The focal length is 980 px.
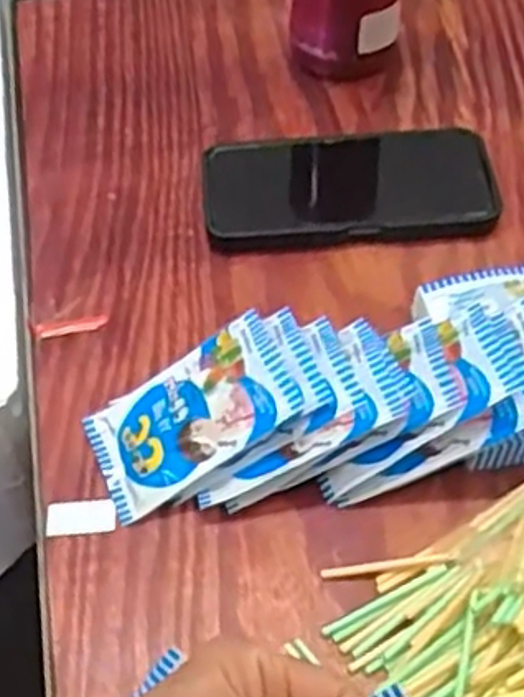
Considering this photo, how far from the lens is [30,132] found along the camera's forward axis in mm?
644

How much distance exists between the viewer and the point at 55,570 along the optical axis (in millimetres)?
443

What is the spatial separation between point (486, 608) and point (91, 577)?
0.576 ft

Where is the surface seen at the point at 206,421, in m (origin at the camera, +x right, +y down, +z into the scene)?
(-0.026, 0.034, 0.460)

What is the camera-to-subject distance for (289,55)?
67.7 cm

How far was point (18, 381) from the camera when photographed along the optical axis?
1.664 ft

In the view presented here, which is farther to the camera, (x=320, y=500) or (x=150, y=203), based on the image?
(x=150, y=203)

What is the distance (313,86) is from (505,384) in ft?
0.98

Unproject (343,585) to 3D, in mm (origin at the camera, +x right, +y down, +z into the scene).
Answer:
(37, 107, 439)

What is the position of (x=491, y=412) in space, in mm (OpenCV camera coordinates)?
(102, 29, 444)

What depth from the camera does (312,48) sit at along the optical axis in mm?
661

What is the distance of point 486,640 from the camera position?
40.9 centimetres

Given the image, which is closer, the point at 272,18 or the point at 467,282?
the point at 467,282

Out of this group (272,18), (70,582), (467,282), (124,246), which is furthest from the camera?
(272,18)

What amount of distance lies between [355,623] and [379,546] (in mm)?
40

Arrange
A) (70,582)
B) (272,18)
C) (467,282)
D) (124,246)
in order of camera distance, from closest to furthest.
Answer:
1. (70,582)
2. (467,282)
3. (124,246)
4. (272,18)

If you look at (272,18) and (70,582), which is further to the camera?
(272,18)

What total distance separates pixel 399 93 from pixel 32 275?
272 millimetres

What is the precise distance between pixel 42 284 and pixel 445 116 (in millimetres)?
278

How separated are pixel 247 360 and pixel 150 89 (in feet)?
0.90

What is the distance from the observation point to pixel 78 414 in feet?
1.63

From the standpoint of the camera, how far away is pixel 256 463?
457 mm

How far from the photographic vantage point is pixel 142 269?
566 mm
